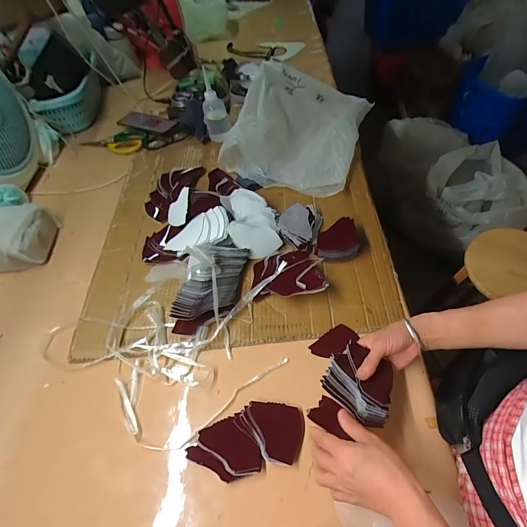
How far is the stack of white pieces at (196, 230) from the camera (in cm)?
63.8
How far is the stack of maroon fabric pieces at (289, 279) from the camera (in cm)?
59.8
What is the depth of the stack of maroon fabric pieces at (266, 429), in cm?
46.0
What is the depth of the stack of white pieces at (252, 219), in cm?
66.7
